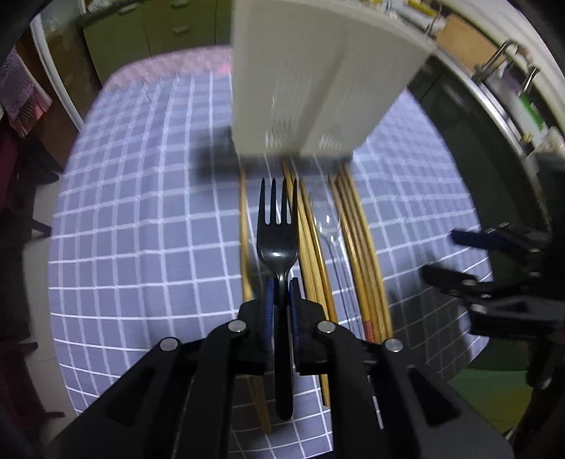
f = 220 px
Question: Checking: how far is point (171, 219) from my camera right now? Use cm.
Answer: 16.7 centimetres

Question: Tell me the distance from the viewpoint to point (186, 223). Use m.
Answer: 0.168 metres

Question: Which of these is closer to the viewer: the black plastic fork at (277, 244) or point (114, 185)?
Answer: The black plastic fork at (277, 244)

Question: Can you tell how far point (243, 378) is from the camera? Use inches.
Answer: 5.4 inches

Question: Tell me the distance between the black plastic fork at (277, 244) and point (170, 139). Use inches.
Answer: 6.5 inches

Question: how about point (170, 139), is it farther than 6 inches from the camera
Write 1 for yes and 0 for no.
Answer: 1

